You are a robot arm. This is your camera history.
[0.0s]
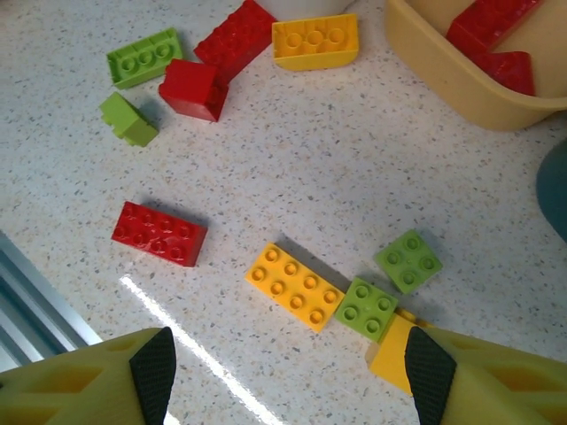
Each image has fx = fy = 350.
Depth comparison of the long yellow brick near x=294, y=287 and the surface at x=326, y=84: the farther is the surface at x=326, y=84.
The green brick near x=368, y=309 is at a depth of 0.23 m.
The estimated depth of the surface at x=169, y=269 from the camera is 0.27 m.
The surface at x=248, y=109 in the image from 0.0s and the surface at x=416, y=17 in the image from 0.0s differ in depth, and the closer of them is the surface at x=416, y=17 in the image from 0.0s.
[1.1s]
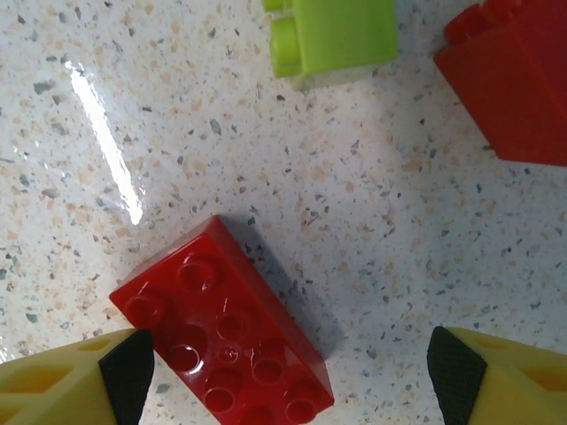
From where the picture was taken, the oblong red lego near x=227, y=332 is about 0.09 m away.
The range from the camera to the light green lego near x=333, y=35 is 0.07 m.
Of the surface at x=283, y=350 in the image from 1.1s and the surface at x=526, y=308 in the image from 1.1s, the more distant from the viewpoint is the surface at x=526, y=308 in the image from 1.1s.
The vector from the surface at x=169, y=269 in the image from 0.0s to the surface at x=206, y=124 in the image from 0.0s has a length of 0.12 m.
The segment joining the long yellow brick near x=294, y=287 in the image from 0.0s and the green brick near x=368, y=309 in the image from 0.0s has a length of 0.05 m.
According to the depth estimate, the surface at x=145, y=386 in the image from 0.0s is 0.08 m from the camera.
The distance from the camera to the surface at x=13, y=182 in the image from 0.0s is 0.30 m.
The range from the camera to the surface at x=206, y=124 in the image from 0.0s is 0.28 m.
